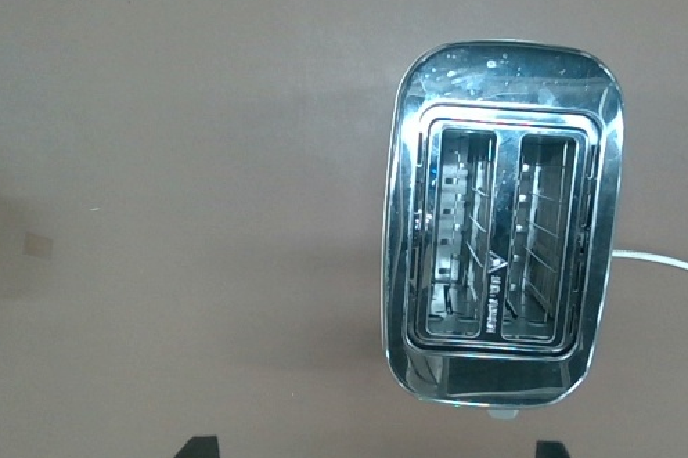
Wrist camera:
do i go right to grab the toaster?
Yes.
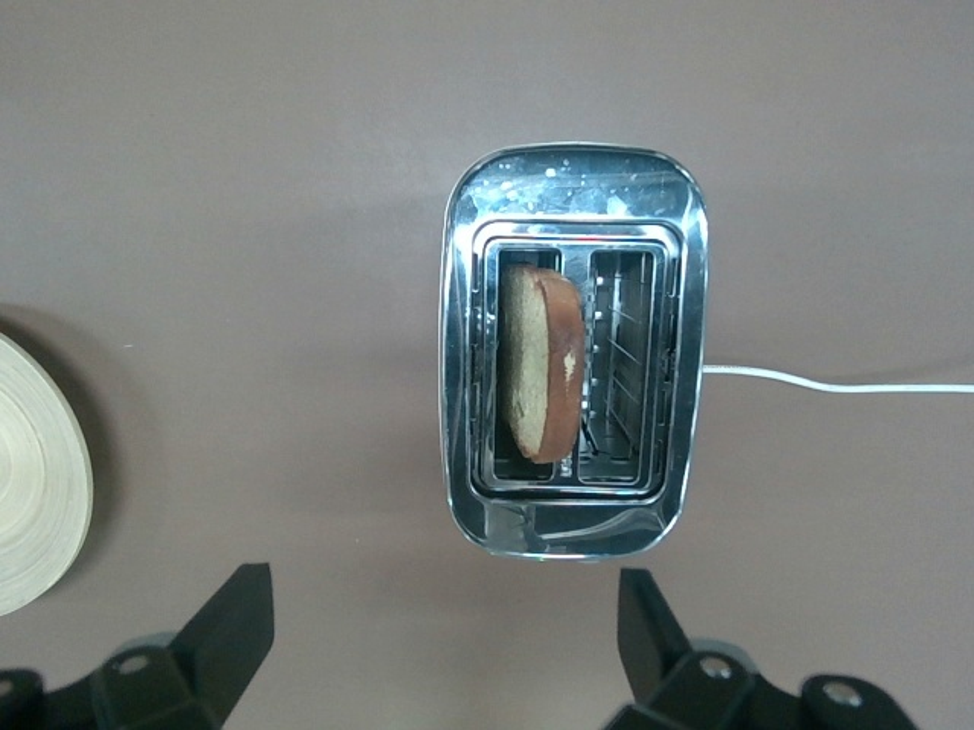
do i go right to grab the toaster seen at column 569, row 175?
Yes.
